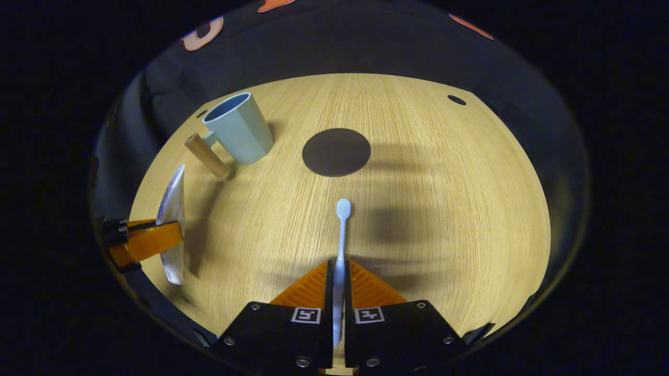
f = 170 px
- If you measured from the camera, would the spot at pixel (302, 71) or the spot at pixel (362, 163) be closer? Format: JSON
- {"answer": "spot at pixel (362, 163)"}
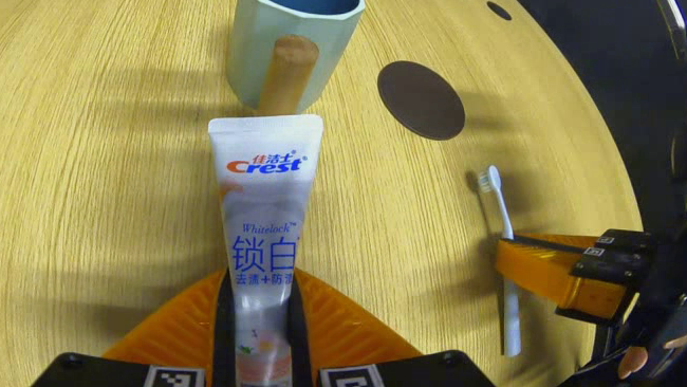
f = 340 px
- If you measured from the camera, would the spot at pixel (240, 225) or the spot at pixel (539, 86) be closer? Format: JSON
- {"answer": "spot at pixel (240, 225)"}
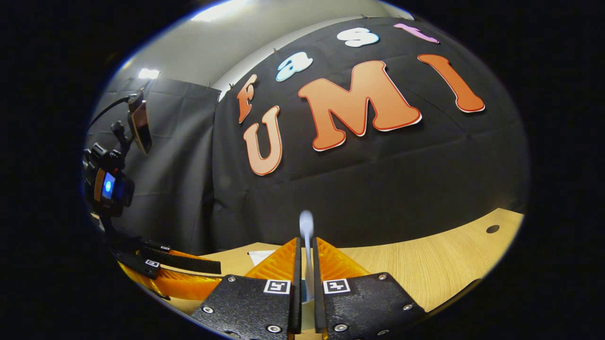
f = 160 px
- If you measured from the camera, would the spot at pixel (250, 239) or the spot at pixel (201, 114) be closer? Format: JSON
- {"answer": "spot at pixel (250, 239)"}
